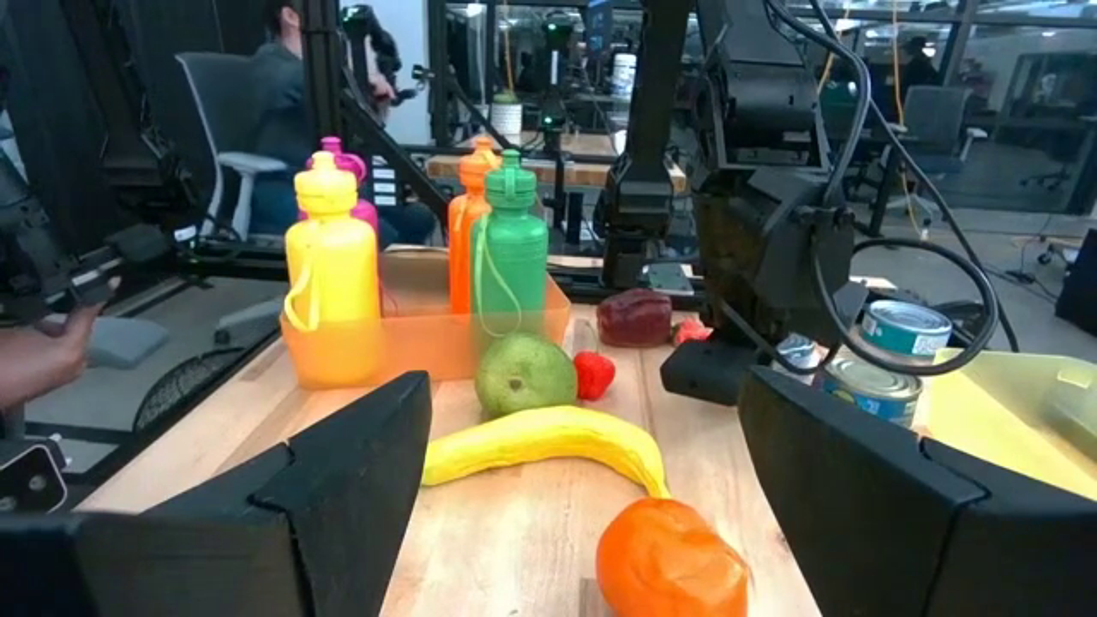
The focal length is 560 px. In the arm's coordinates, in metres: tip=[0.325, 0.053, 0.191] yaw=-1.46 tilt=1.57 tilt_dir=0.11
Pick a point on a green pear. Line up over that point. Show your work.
Green pear: at (527, 379)
Where the gripper would land: below the picture
Gap right in the picture ~ -0.026 m
Gap up in the picture ~ 0.278 m
Picture right, in the arm's axes = (cos(yaw), sin(yaw)) = (cos(-1.46), sin(-1.46)) = (0.111, -0.994)
Picture up, in the arm's axes = (-sin(yaw), cos(yaw)) = (0.994, 0.111)
Move = gap right * picture right + gap up * picture up = -0.026 * (0.111, -0.994) + 0.278 * (0.994, 0.111) = (0.273, 0.057) m
Goal = tip + move = (0.325, 0.053) + (0.273, 0.057) = (0.598, 0.110) m
Length of the move = sqrt(0.273**2 + 0.057**2) = 0.279 m
Lined up already (within 0.02 m)? 0.279 >= 0.02, so no
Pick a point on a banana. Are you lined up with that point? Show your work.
Banana: at (532, 436)
Where the gripper would land: below the picture
Gap right in the picture ~ -0.022 m
Gap up in the picture ~ 0.241 m
Picture right, in the arm's axes = (cos(yaw), sin(yaw)) = (cos(-1.46), sin(-1.46)) = (0.111, -0.994)
Picture up, in the arm's axes = (-sin(yaw), cos(yaw)) = (0.994, 0.111)
Move = gap right * picture right + gap up * picture up = -0.022 * (0.111, -0.994) + 0.241 * (0.994, 0.111) = (0.237, 0.049) m
Goal = tip + move = (0.325, 0.053) + (0.237, 0.049) = (0.562, 0.102) m
Length of the move = sqrt(0.237**2 + 0.049**2) = 0.242 m
Lined up (within 0.02 m)? 0.242 >= 0.02, so no
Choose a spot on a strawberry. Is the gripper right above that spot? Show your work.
Strawberry: at (595, 369)
Where the gripper would land: below the picture
Gap right in the picture ~ 0.031 m
Gap up in the picture ~ 0.342 m
Picture right, in the arm's axes = (cos(yaw), sin(yaw)) = (cos(-1.46), sin(-1.46)) = (0.111, -0.994)
Picture up, in the arm's axes = (-sin(yaw), cos(yaw)) = (0.994, 0.111)
Move = gap right * picture right + gap up * picture up = 0.031 * (0.111, -0.994) + 0.342 * (0.994, 0.111) = (0.343, 0.007) m
Goal = tip + move = (0.325, 0.053) + (0.343, 0.007) = (0.668, 0.060) m
Length of the move = sqrt(0.343**2 + 0.007**2) = 0.343 m
Lined up (within 0.02 m)? 0.343 >= 0.02, so no
